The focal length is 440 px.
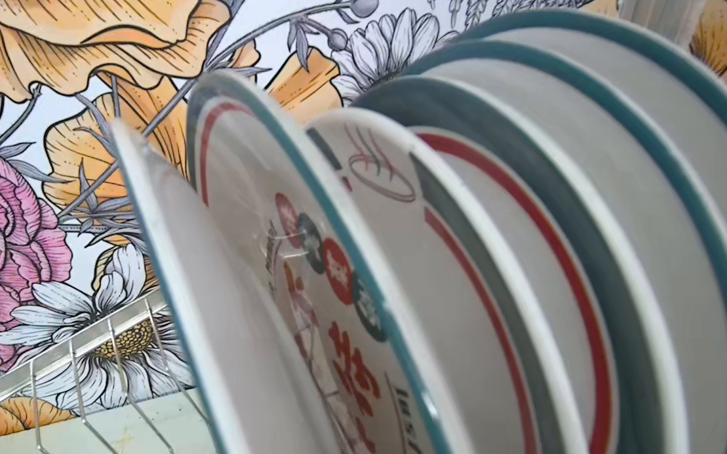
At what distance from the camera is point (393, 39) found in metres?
0.389

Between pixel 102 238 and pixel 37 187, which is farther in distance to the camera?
pixel 102 238

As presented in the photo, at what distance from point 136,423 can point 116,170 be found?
0.349m

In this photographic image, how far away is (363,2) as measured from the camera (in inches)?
14.41

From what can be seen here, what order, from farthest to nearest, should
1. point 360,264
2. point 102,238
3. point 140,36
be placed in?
point 102,238 > point 140,36 > point 360,264

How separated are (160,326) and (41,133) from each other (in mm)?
242

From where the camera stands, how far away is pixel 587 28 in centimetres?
14.2

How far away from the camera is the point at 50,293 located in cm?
43.5

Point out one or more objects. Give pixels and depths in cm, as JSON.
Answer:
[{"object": "plates", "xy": [642, 285], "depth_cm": 9.6}]

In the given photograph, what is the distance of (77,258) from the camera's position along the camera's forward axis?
1.381 feet

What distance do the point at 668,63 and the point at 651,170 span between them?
32 mm

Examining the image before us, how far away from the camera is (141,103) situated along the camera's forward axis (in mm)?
360

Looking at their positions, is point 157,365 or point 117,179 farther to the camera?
point 157,365

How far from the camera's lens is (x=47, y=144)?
35.5 cm

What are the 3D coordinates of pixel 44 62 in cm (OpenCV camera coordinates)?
(-24.4, -11.7, 32.5)

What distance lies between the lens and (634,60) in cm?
13.1

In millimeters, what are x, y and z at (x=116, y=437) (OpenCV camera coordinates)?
(-334, 266, 526)

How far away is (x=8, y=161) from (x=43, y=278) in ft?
0.426
